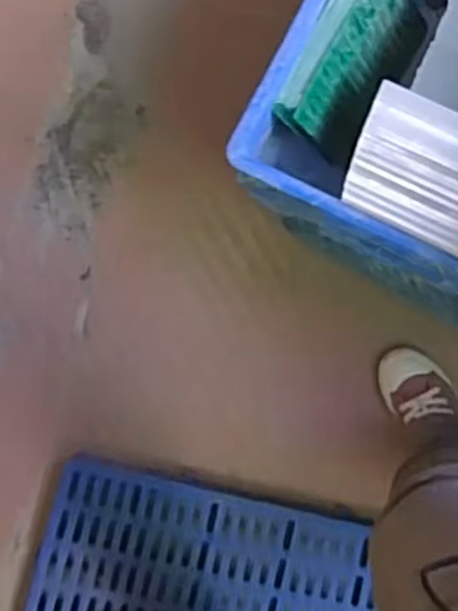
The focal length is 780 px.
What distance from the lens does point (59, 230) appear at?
128.2cm

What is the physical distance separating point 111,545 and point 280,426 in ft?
0.950

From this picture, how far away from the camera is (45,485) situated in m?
1.284

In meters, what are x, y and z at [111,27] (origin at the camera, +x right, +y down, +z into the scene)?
(-0.194, -0.453, 1.264)

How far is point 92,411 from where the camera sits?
1278mm

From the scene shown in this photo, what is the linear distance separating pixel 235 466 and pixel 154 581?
0.615ft

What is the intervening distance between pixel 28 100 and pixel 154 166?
0.958ft

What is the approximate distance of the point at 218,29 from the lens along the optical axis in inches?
48.48

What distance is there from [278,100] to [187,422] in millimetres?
627

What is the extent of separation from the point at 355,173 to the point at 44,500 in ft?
2.469

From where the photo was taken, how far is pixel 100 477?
126.1cm

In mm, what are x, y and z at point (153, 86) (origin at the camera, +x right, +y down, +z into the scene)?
(-123, -356, 1263)

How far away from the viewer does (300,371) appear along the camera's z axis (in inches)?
50.93

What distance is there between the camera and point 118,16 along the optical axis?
4.125 feet

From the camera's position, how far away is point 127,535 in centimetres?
125.9

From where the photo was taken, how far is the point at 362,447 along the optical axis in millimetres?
1279

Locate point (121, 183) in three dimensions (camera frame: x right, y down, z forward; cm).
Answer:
(-16.8, -19.7, 127.0)

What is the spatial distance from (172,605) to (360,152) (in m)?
0.765
